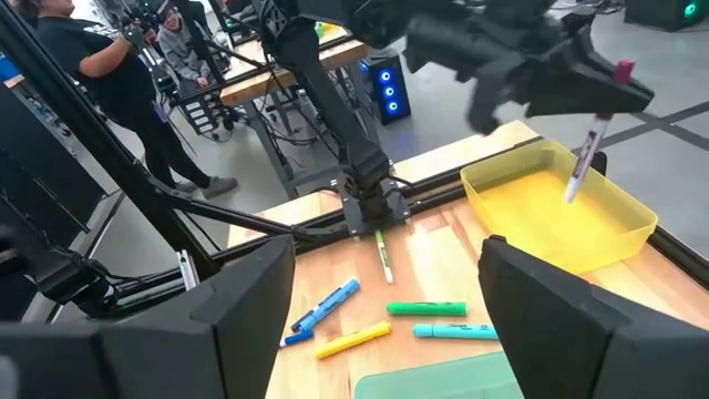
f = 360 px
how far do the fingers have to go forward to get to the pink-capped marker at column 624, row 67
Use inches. 8 inches forward.
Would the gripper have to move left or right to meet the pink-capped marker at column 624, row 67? Should be right.
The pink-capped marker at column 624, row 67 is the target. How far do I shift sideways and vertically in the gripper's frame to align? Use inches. The gripper should go 8 inches right and 2 inches up.
